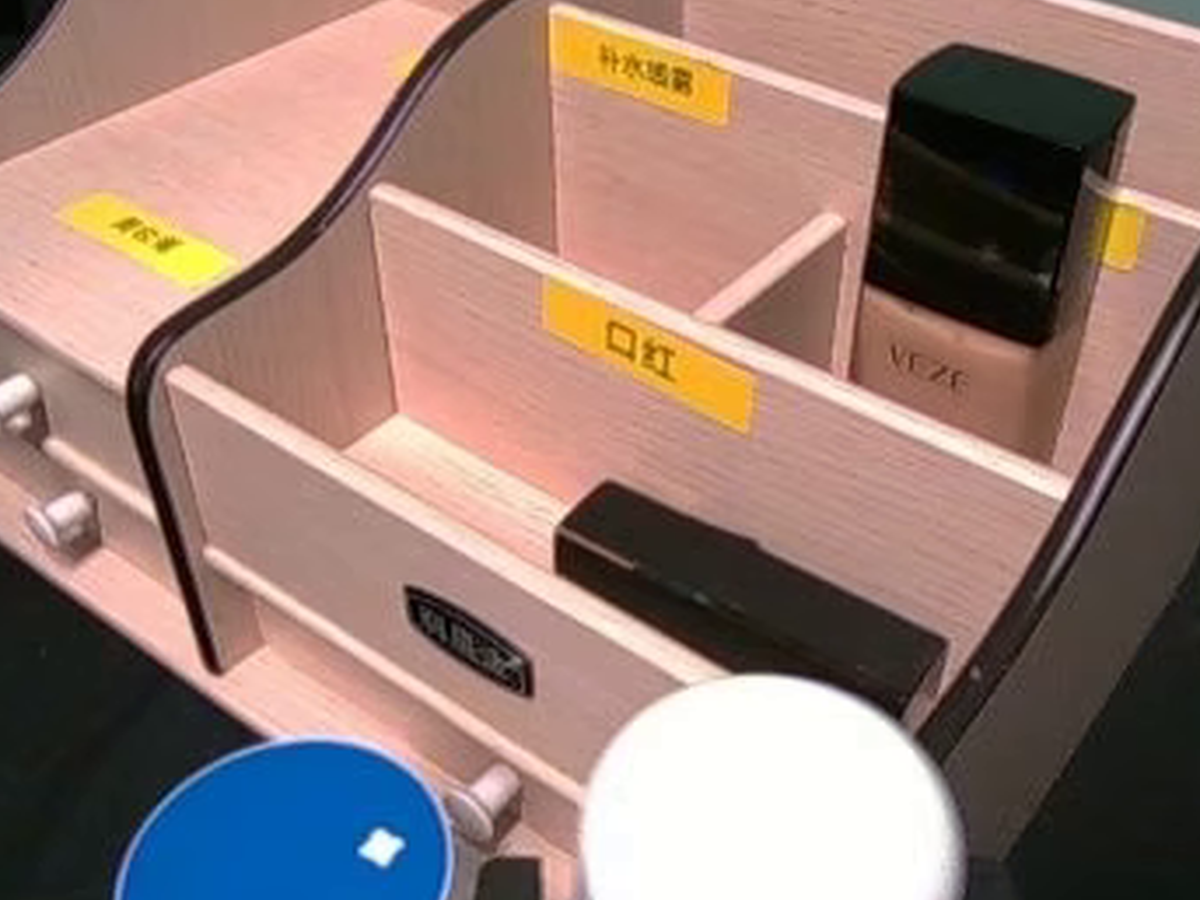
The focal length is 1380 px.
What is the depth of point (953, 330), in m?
0.253
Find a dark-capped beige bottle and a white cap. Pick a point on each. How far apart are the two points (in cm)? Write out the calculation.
Dark-capped beige bottle: at (995, 138), depth ≈ 22.9 cm
White cap: at (771, 835), depth ≈ 12.0 cm
Offset in the image plane ≈ 9.8 cm
Depth offset = 22.9 - 12.0 = 10.9 cm
Distance = √(offset in the image plane² + depth offset²) = √(9.8² + 10.9²) = 14.7 cm
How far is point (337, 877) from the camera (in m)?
0.221
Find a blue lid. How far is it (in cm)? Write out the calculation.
Location: (288, 870)
Edges: (117, 880), (449, 880)
Span in pixels = 449 - 117 = 332 px
Actual span ≈ 5.4 cm
Depth = focal length · actual span / span in pixels = 1380 · 5.4 / 332 = 22.4 cm
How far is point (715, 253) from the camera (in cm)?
31.9
